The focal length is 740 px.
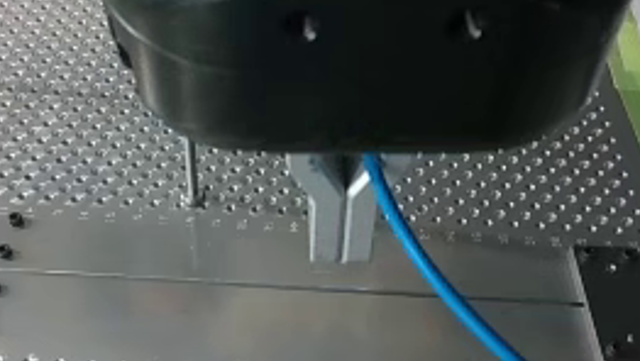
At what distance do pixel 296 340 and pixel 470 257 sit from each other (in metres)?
0.149

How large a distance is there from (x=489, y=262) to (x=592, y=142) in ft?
0.557

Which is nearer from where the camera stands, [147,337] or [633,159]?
[147,337]

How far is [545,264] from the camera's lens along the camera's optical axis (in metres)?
0.556

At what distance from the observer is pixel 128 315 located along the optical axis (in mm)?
497

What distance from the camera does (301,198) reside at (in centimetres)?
58.3

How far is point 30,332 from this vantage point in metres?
0.482

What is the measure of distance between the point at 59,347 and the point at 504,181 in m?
0.363

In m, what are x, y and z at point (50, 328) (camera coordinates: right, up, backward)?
(-0.180, -0.099, -0.486)

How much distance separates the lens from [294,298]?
1.701 ft

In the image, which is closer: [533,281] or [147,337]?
[147,337]

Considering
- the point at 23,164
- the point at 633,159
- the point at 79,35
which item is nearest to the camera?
the point at 23,164

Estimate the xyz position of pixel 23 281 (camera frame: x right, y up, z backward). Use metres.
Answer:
(-0.207, -0.071, -0.509)

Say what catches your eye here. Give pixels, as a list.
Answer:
- thin blue cable (460,315)

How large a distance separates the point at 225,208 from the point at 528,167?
252 millimetres

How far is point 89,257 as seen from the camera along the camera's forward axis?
0.527 m

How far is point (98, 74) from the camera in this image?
66.3 centimetres

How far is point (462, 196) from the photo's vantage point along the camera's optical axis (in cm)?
59.6
